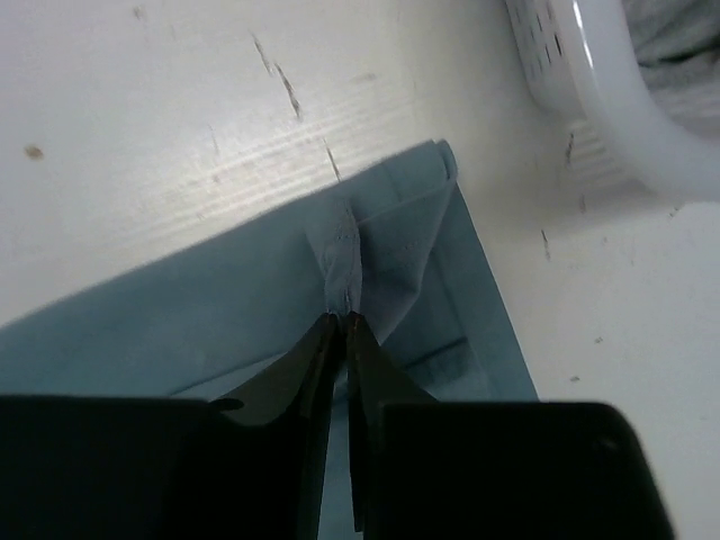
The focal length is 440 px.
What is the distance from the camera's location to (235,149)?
189 millimetres

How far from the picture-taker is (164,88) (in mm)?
184

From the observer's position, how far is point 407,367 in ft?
0.677

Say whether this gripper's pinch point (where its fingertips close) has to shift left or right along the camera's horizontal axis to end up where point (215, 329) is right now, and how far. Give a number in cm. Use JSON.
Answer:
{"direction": "left", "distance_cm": 6.0}

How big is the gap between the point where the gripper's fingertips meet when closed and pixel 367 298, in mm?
48

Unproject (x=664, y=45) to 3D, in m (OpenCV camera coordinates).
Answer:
(0.119, -0.091, 0.171)

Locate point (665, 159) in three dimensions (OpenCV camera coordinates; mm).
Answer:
(67, -26, 96)

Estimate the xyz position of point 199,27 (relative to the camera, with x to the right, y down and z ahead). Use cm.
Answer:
(-6.7, -10.4, 18.1)

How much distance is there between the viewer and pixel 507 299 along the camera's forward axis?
20.7cm

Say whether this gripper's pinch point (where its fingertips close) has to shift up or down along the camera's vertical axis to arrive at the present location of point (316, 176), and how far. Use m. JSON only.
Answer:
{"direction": "up", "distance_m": 0.061}

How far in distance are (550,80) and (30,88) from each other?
0.207m

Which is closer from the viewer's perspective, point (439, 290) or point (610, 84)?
point (610, 84)

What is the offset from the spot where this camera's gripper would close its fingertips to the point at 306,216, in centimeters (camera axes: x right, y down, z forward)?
(-1.7, -4.3, 4.6)

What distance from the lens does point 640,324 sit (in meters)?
0.213

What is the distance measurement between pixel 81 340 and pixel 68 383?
0.070 feet

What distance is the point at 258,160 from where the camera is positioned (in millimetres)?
191

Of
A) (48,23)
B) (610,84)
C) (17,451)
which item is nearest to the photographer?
(17,451)

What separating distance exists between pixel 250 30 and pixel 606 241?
0.185 metres

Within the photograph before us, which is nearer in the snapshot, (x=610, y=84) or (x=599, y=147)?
(x=610, y=84)

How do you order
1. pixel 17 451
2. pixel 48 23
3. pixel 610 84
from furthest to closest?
pixel 48 23, pixel 610 84, pixel 17 451

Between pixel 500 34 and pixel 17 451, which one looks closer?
pixel 17 451

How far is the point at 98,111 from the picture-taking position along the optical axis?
0.603 ft

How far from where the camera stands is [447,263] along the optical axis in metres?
0.202

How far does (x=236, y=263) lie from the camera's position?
0.646 ft

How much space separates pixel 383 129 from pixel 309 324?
0.092 metres

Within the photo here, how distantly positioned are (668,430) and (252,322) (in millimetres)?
216
